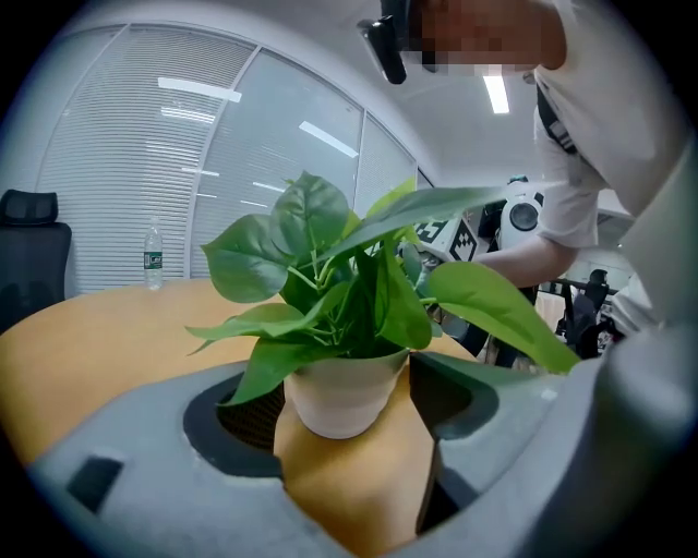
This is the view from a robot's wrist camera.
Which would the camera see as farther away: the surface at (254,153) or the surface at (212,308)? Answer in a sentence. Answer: Checking the surface at (254,153) against the surface at (212,308), the farther from the camera turns out to be the surface at (254,153).
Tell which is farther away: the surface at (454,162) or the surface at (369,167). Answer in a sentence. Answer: Of the surface at (454,162) and the surface at (369,167), the one sitting further away is the surface at (454,162).
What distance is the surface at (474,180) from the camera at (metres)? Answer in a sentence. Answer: The range from the camera to the surface at (474,180) is 2.30 metres.
